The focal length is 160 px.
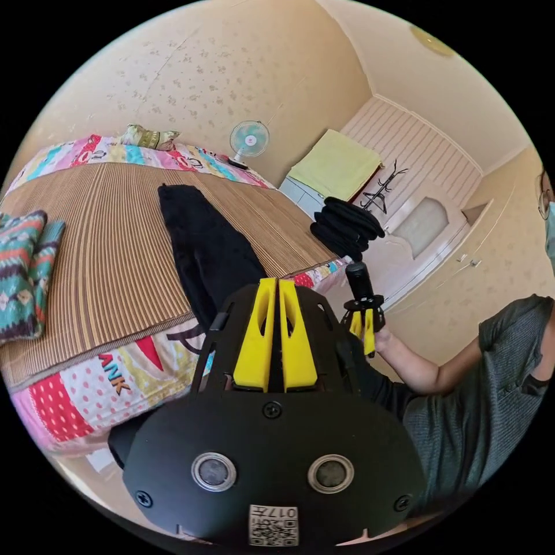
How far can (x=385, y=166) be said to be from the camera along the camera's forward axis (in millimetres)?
1447

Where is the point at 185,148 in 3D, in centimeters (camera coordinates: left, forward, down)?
(76.1, 92.6, -108.9)

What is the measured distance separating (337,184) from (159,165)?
1722mm

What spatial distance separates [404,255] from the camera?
5.519 feet

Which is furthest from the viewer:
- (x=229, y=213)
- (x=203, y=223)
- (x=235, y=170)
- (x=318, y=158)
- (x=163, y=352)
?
(x=318, y=158)

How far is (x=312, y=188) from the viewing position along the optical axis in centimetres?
173.2

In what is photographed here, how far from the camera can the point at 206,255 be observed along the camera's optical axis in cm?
35.7

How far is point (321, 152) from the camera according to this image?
1560 mm

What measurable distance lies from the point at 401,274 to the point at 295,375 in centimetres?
229.4

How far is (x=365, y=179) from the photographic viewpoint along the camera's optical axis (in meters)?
1.46

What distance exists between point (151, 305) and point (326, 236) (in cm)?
93.3

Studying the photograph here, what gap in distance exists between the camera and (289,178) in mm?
1813

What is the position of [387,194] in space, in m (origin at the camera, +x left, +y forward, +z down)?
(-1.313, 1.572, -1.080)

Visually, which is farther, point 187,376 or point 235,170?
point 235,170

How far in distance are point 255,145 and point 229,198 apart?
0.88 meters

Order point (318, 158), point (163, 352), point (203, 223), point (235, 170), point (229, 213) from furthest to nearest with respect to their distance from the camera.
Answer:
point (318, 158) → point (235, 170) → point (229, 213) → point (203, 223) → point (163, 352)

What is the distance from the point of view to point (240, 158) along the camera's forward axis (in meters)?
1.22

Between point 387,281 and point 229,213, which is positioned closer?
point 229,213

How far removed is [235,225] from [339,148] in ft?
6.03

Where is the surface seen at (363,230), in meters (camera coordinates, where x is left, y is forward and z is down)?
(-0.484, 0.847, -0.301)

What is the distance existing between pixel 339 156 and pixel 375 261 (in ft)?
4.45

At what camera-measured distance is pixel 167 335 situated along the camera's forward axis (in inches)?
8.86

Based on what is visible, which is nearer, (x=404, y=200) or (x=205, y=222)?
(x=205, y=222)
